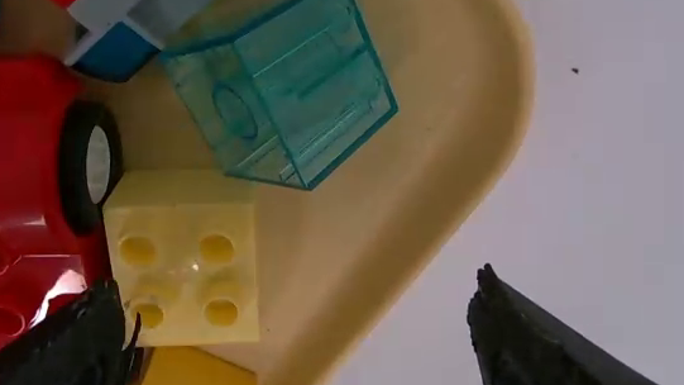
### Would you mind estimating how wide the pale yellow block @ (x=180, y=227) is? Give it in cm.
about 3.1 cm

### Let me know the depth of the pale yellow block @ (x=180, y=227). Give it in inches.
about 4.1 in

